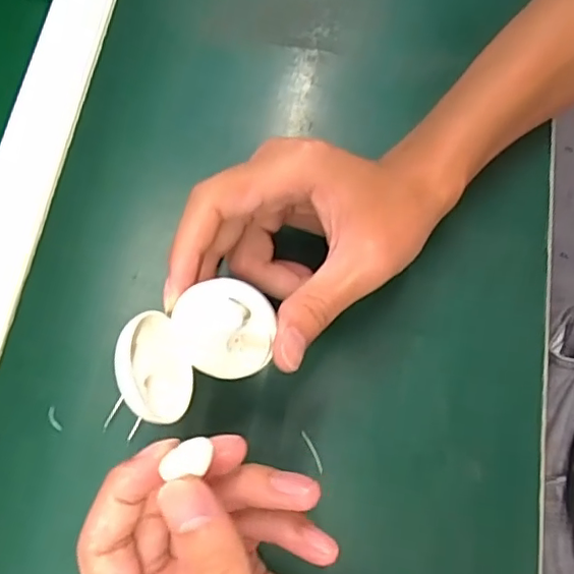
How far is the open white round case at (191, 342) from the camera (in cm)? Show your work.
Opposite edges: (119, 401), (273, 308)
Actual span ≈ 7.5 cm
Span in pixels = √((273 - 119)² + (401 - 308)²) = 180 px
Focal length ≈ 590 px
Distance from the camera = focal length · actual span / span in pixels = 590 · 7.5 / 180 = 24.6 cm
